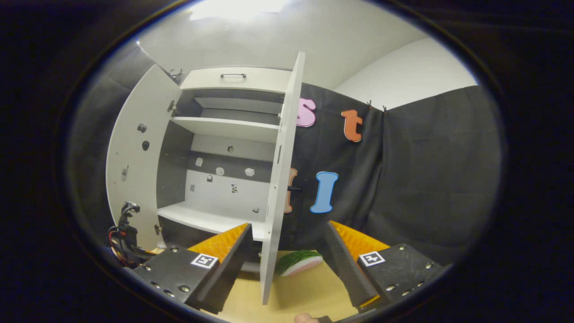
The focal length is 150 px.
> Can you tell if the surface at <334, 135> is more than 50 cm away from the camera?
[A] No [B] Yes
B
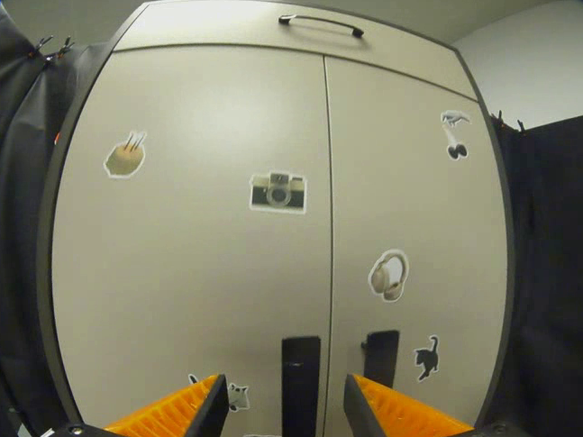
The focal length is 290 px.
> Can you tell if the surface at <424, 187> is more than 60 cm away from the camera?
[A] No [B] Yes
A
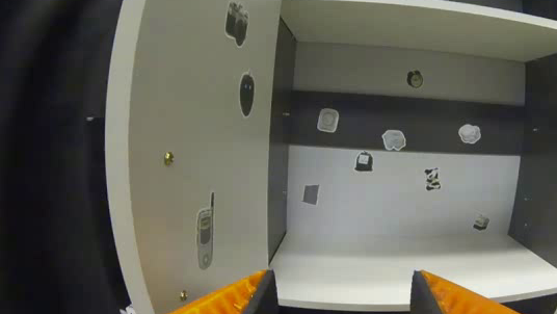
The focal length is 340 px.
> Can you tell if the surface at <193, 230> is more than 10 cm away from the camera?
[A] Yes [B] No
A
